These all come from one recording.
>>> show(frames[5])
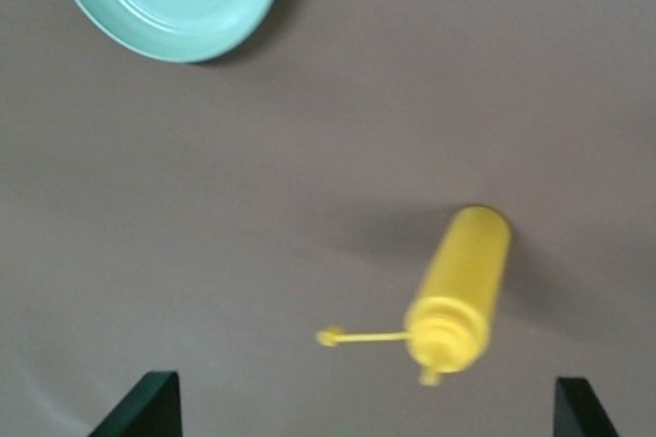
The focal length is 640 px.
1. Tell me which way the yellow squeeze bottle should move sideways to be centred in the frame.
left
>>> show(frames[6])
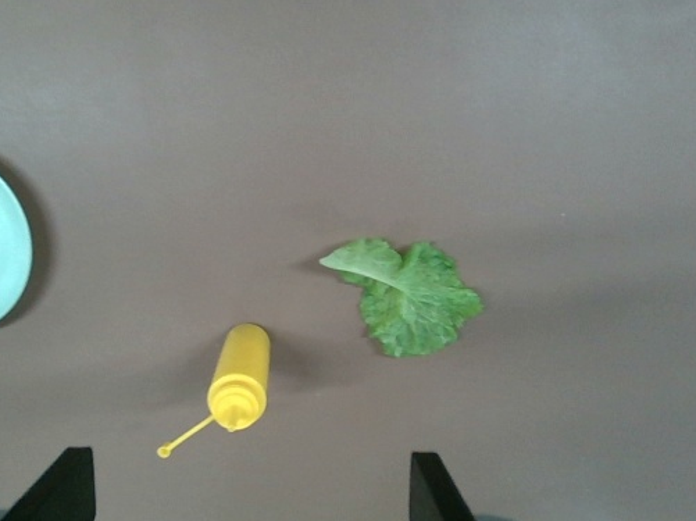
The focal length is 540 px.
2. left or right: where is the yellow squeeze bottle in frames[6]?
left
